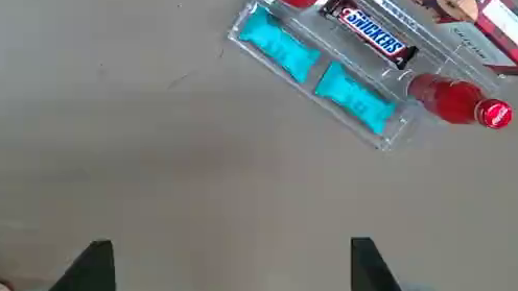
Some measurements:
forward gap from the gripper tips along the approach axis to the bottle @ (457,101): 0.295 meters
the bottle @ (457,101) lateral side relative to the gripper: Right
